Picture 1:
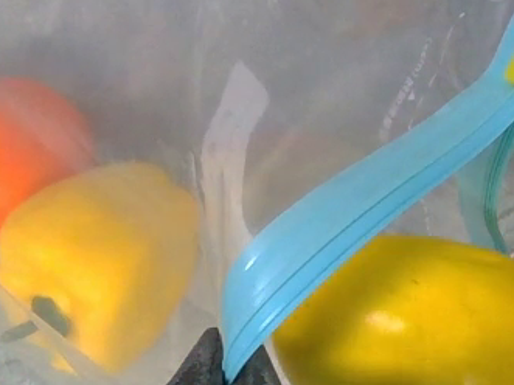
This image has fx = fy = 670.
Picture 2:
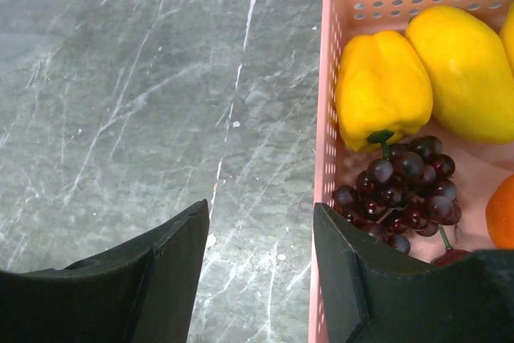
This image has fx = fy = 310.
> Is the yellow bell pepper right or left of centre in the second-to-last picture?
Left.
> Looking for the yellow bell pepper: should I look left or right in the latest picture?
Right.
